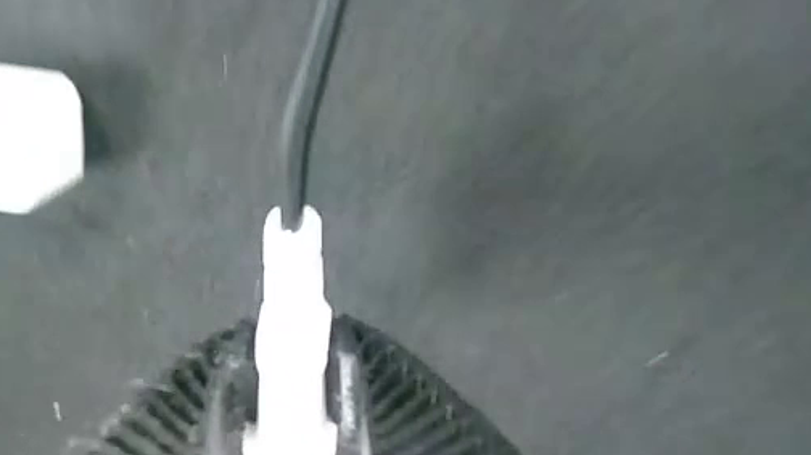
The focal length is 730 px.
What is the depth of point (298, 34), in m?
0.155
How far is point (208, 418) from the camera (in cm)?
10.0
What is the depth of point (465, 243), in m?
0.171
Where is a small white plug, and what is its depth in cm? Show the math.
Position in the image: (295, 349)
Opposite edges: (255, 352), (327, 352)
Span in pixels = 327 - 255 = 72 px
Actual span ≈ 1.2 cm
Depth = focal length · actual span / span in pixels = 730 · 1.2 / 72 = 12.2 cm
